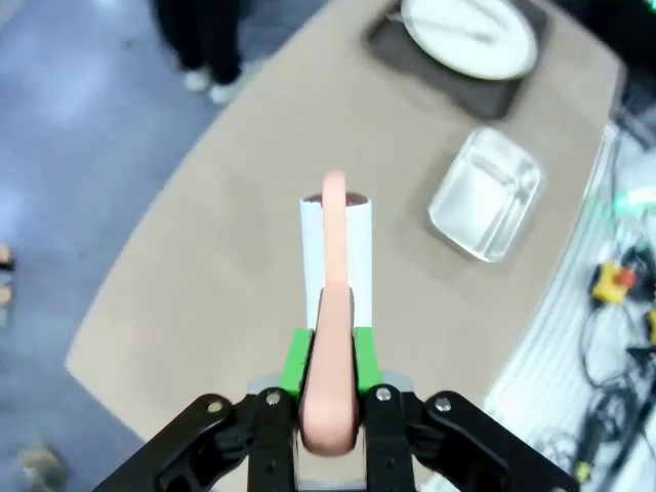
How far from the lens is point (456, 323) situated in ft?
1.713

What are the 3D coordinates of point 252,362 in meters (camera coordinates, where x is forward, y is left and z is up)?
(0.508, 0.106, -0.158)

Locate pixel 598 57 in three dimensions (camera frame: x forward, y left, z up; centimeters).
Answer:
(61.1, -62.6, 44.8)

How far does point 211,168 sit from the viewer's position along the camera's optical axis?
0.544 meters

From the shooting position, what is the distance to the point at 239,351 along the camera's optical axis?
509mm

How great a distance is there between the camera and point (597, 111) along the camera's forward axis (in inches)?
23.07

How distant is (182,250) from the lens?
525 millimetres

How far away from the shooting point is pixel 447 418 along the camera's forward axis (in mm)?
95

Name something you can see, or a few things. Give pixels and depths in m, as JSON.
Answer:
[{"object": "table", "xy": [206, 297], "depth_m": 0.517}, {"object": "white roll", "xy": [360, 261], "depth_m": 0.215}]

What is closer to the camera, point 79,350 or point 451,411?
point 451,411

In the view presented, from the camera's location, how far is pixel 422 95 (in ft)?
1.877

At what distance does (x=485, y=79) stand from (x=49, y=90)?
6.467 feet

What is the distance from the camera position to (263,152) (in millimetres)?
549

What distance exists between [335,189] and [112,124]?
5.417ft

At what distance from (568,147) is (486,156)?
203mm

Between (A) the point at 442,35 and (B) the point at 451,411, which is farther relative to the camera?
(A) the point at 442,35

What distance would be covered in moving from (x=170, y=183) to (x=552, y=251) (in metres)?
0.626

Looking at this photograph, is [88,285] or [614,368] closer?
[614,368]
